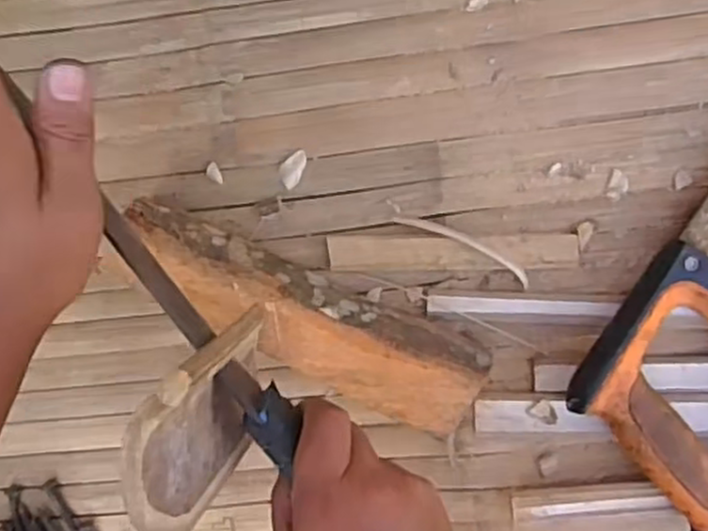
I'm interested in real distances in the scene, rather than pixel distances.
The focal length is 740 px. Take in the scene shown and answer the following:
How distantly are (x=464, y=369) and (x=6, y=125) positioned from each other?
0.292 m

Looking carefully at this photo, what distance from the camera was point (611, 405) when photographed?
0.454m

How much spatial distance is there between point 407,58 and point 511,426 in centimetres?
24.7

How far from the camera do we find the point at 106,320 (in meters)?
0.509

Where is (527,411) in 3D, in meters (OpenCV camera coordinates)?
(0.109, 0.092, 0.483)

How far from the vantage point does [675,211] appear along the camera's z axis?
488 mm

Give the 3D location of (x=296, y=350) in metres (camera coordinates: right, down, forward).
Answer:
(-0.036, 0.051, 0.454)

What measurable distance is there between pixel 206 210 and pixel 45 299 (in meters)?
0.198

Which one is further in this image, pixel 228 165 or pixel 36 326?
pixel 228 165

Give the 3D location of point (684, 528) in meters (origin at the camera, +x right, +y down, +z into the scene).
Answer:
(0.202, 0.161, 0.476)

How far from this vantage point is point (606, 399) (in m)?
0.454

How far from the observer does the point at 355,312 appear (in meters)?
0.459

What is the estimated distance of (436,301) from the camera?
0.487m

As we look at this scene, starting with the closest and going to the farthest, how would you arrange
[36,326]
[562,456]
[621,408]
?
[36,326], [621,408], [562,456]

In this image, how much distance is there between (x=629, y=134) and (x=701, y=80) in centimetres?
5.8

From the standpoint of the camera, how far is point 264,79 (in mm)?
488

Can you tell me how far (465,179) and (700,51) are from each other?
0.174m

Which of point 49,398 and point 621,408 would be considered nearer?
point 621,408

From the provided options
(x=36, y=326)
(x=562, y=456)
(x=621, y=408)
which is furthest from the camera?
(x=562, y=456)

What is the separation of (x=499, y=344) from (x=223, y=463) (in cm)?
21.7

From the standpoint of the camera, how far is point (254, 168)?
19.29 inches

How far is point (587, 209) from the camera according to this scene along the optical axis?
48.7 cm

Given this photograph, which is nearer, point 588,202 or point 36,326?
point 36,326
